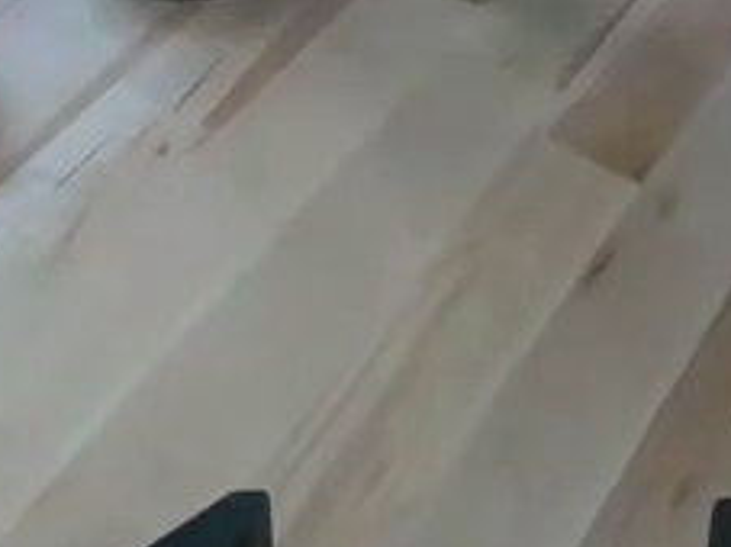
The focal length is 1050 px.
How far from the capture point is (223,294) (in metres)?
0.333

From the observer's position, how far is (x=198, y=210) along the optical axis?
35.3 cm

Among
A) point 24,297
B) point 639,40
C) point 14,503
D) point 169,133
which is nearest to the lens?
point 14,503

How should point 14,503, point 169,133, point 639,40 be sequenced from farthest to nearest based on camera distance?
point 639,40 → point 169,133 → point 14,503

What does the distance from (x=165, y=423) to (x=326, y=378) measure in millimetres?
50

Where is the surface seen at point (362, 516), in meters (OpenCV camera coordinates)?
(-0.001, 0.069, 0.290)

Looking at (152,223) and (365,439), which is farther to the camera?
(152,223)

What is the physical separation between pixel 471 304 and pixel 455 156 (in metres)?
0.062

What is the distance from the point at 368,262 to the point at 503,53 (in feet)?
0.367

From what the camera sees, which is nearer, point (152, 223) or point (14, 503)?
point (14, 503)

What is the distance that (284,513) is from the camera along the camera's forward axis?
29.0 centimetres

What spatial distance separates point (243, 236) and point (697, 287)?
0.150 metres

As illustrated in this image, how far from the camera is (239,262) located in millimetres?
341

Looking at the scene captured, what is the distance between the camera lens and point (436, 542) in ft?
0.937

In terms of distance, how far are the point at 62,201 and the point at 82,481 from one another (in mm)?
104

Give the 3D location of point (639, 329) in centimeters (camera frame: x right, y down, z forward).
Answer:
(8.7, 1.8, 33.0)

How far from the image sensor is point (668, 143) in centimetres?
37.8

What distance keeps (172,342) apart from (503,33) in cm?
18.1

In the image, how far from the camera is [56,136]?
14.58 inches

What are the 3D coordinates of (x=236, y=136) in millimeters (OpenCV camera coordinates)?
(-45, -47, 372)

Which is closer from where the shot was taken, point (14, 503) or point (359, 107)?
point (14, 503)

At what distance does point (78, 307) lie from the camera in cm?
32.9

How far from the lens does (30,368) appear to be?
1.035ft
